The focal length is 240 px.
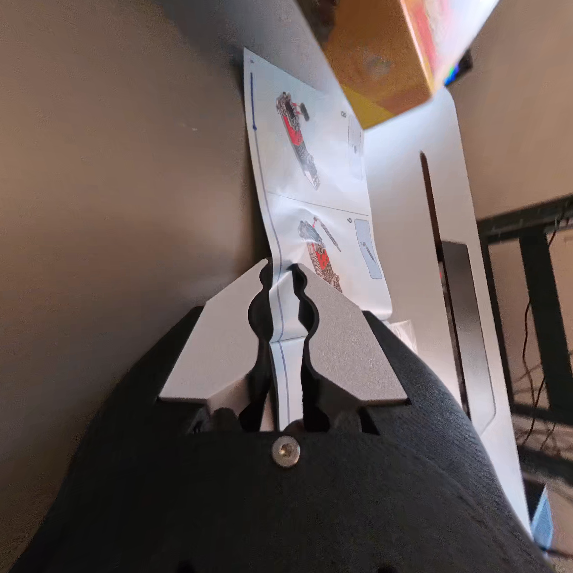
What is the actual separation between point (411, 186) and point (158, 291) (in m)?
0.298

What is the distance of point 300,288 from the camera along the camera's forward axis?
12.7cm

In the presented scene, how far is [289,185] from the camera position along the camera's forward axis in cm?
17.5

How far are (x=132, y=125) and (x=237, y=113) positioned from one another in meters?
0.066

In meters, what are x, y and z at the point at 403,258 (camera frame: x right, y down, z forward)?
(0.125, -0.030, 0.256)

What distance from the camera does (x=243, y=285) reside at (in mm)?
110

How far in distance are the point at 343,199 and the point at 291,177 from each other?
5.6cm

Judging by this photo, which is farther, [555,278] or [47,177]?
[555,278]

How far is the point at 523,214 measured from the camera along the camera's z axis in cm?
112.8

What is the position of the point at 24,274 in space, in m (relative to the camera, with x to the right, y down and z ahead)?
(-0.099, -0.005, 0.091)

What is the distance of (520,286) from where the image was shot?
168.3 centimetres

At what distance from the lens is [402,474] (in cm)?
4.8

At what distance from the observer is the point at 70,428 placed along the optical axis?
0.092m

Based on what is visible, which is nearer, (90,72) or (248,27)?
(90,72)

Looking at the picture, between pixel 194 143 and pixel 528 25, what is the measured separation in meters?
3.030

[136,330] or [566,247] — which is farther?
[566,247]

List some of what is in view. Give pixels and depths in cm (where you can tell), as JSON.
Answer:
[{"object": "clear plastic bag", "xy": [401, 328]}, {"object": "dark inset panel", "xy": [459, 294], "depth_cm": 33.0}, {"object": "white instruction booklet", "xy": [310, 161], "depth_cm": 19.1}, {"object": "grey table", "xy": [108, 155], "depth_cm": 11.2}, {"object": "yellow Lego box", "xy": [387, 62], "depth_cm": 12.2}]

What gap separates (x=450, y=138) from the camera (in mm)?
393
